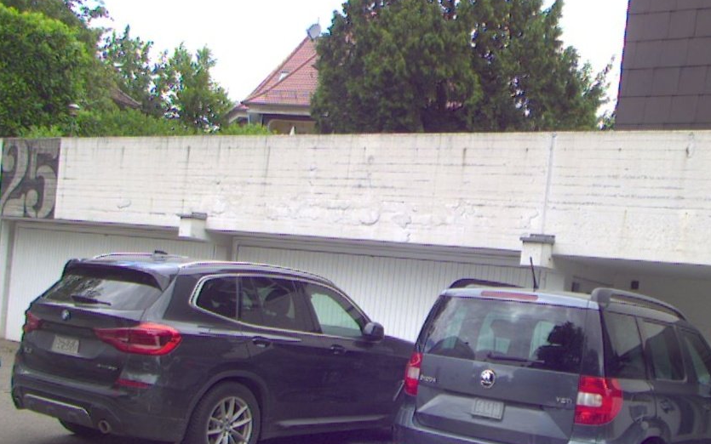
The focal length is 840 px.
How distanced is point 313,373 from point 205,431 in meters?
1.26

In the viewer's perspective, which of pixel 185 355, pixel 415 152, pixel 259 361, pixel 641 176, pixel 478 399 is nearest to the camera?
pixel 478 399

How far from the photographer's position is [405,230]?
10.4 metres

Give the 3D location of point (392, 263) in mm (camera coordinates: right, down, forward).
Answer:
(508, 530, 11179)

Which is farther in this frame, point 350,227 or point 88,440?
point 350,227

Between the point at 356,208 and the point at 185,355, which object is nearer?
the point at 185,355

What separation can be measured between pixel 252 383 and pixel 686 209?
185 inches

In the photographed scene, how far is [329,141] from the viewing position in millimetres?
11297

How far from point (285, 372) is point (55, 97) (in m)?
11.2

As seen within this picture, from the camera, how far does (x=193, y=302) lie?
6.53 metres

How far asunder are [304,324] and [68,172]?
819cm

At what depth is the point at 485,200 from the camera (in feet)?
32.1

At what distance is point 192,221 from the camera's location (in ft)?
40.2

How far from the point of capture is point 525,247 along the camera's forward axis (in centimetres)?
913

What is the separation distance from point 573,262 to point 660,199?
1425 mm

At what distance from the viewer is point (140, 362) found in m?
6.17

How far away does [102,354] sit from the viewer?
20.6 ft

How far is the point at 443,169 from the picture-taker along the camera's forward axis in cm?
1018

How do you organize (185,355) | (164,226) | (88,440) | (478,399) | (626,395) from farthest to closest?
(164,226) → (88,440) → (185,355) → (478,399) → (626,395)

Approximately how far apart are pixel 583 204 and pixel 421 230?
2095 millimetres

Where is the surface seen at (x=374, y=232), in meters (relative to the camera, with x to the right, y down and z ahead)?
(0.25, 0.14, 10.67)

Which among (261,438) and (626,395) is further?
(261,438)

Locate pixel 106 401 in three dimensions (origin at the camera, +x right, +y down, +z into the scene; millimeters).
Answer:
(-1799, 1258, 6153)
